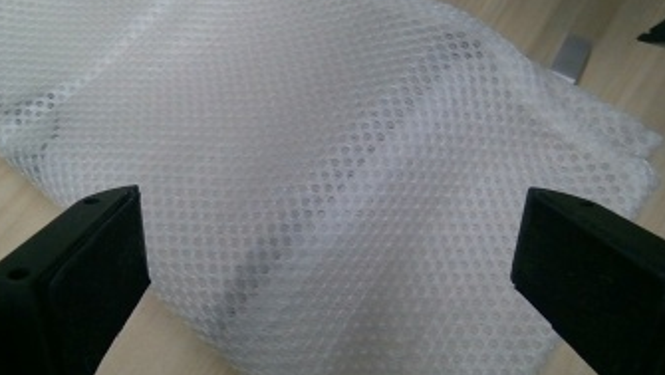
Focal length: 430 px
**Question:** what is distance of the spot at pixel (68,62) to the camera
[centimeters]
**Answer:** 17.5 centimeters

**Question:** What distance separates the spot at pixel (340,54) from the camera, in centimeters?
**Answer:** 17.7 centimeters

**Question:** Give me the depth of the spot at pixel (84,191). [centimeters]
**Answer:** 15.4 centimeters

